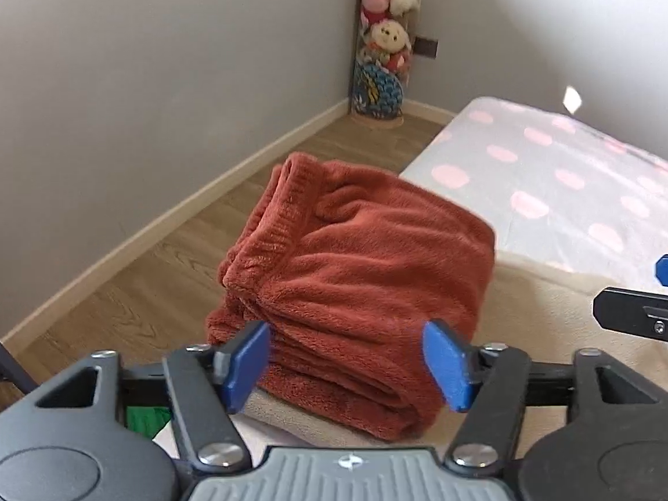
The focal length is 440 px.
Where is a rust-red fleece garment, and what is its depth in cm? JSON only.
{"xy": [358, 278], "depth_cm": 34.0}
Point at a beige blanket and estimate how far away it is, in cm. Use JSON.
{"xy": [538, 302], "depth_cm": 42.0}
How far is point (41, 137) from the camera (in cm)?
79.8
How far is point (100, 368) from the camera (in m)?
0.082
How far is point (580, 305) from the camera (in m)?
0.415
